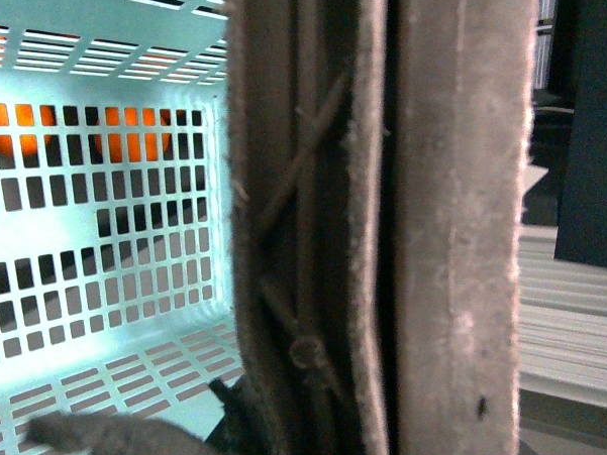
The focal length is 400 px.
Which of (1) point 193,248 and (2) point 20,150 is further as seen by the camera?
(1) point 193,248

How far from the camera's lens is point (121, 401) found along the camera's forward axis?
0.262m

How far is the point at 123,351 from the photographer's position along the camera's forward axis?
0.317 m

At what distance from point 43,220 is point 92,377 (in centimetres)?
11.8

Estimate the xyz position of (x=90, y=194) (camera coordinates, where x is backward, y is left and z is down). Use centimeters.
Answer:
(-28.9, 15.5, -2.4)

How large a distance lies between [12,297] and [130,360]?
9.4cm

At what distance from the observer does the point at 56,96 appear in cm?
25.9

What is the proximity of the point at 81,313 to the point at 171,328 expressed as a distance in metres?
0.073

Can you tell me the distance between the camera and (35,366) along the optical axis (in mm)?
284

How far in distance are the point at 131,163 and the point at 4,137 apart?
0.263ft

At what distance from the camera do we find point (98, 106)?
27.7 cm

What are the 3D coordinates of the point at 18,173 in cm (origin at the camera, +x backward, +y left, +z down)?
(-25.7, 18.6, -3.6)

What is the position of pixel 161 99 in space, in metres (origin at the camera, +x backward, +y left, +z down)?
(-0.305, 0.109, -0.098)

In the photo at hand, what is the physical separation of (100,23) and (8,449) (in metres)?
0.235

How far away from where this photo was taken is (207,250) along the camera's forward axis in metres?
0.359

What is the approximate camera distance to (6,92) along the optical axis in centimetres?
24.2

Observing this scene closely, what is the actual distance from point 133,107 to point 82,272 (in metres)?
0.128

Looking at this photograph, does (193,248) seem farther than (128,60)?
Yes

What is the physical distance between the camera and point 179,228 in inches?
13.42

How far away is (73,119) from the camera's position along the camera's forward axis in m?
0.277
